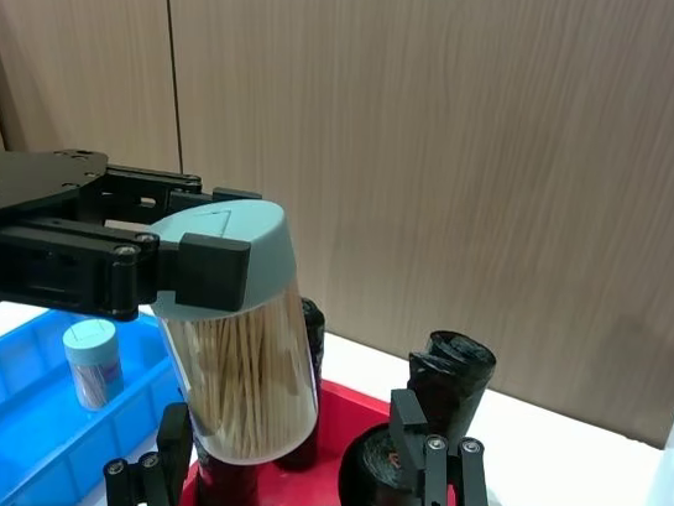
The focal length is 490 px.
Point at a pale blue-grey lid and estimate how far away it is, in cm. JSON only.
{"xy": [90, 338], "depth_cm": 46.8}
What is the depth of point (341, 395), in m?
0.426
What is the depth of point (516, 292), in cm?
48.5
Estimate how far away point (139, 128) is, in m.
0.678
